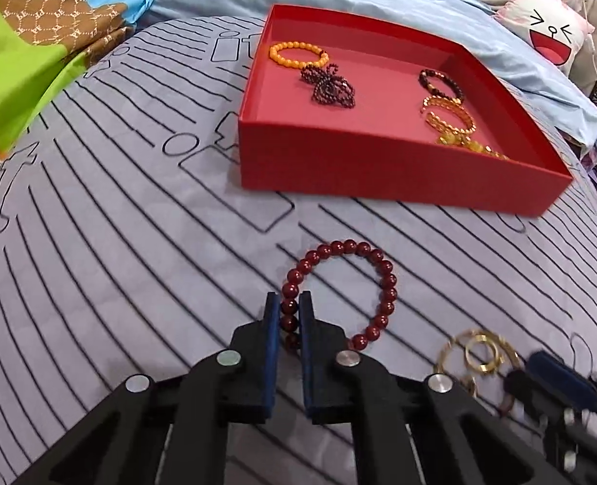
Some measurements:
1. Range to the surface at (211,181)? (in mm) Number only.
171
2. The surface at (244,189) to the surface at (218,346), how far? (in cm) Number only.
9.1
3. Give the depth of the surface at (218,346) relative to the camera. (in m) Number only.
0.125
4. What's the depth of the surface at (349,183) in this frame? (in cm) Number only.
16.3
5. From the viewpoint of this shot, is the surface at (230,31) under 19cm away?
no
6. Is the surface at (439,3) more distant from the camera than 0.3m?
yes
